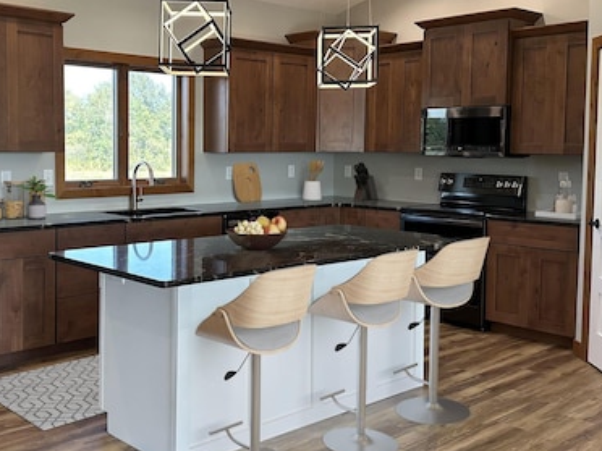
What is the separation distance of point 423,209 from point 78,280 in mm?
2953

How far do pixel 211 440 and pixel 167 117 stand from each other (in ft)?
11.5

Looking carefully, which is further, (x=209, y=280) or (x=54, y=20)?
(x=54, y=20)

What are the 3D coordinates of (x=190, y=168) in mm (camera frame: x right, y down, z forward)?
(-993, -506, 6253)

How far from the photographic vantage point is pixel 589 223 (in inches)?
201

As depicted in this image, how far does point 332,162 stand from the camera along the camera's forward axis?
7.61 metres

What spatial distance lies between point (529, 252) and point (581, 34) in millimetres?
1695

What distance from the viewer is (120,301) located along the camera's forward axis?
3382mm

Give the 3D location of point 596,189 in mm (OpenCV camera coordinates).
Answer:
(1973, -249, 5011)

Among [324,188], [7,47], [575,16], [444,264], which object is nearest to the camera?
[444,264]

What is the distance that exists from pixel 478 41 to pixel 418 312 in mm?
2614

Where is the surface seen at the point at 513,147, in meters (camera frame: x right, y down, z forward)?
(1.70, -0.63, 5.89)

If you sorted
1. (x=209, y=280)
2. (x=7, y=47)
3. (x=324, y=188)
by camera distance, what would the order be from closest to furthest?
(x=209, y=280)
(x=7, y=47)
(x=324, y=188)

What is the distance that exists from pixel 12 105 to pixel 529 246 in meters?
3.95

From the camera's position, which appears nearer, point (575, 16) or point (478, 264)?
point (478, 264)

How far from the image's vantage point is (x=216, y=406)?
3352 millimetres

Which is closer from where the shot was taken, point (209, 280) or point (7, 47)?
point (209, 280)

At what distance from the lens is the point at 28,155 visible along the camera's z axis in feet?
16.6

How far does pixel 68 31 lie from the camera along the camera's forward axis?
5217mm

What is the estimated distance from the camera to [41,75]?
4.79 m

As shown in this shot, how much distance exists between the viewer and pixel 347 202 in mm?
6775

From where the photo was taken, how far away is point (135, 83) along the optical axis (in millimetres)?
5821

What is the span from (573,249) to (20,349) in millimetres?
3961
